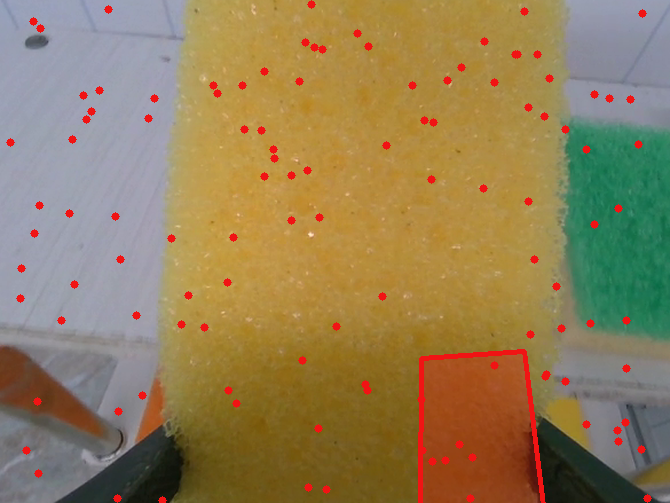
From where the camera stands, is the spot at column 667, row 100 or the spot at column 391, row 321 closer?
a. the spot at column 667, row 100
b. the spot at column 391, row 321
b.

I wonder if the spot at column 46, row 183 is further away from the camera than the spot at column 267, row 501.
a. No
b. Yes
b.

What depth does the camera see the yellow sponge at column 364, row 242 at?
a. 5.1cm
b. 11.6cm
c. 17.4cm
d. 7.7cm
d.

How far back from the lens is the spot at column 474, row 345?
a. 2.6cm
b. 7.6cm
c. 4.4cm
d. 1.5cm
b.

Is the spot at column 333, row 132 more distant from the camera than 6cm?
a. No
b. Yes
b.

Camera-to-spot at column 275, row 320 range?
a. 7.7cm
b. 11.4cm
a.

